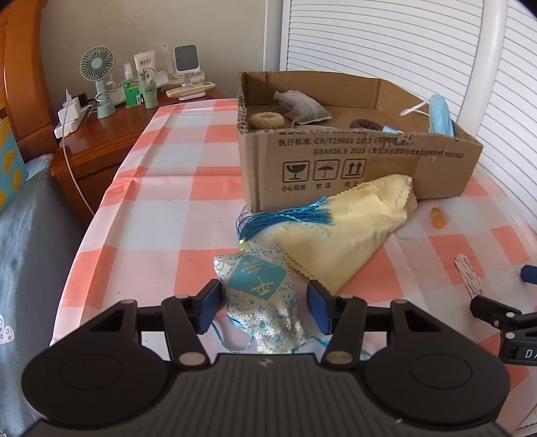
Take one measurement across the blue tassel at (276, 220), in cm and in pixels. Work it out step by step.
Actual size ≈ 7.8 cm
Endpoints: (236, 228), (328, 210)
Size in the image = √((328 − 236)² + (228 − 210)²) = 94 px
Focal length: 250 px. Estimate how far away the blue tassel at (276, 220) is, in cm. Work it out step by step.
Distance from the camera = focal length × actual size / size in the image = 250 × 7.8 / 94 = 20.7 cm
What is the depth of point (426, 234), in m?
0.205
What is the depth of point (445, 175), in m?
0.205
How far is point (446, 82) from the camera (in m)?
0.373
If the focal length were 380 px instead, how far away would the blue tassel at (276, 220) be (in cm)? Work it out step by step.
Distance from the camera = focal length × actual size / size in the image = 380 × 7.8 / 94 = 31.5 cm
